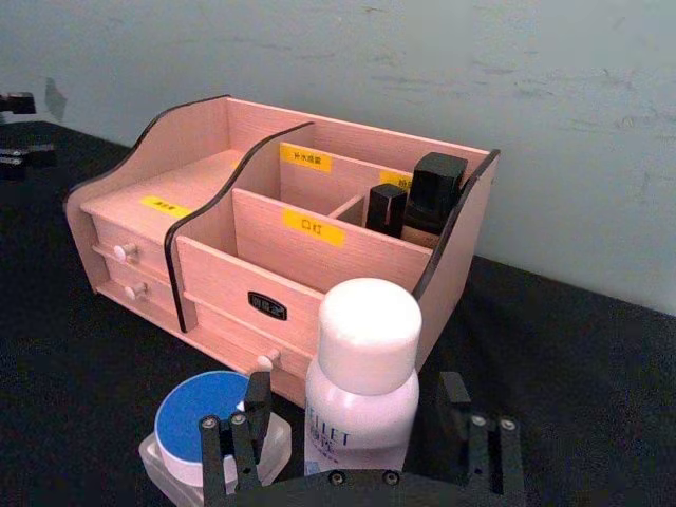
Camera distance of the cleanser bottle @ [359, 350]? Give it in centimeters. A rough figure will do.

Its depth is about 13 centimeters.

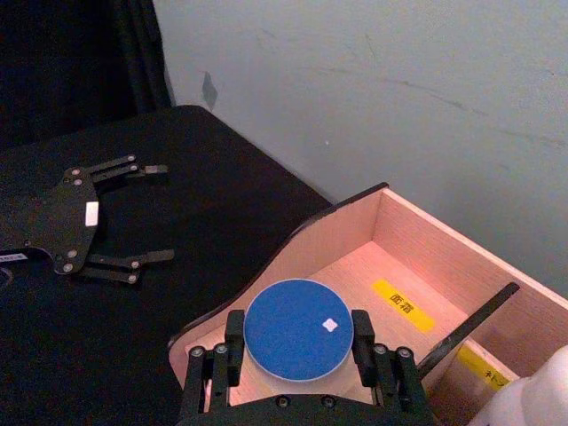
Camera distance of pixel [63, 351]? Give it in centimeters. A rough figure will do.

Its depth is about 32 centimeters.

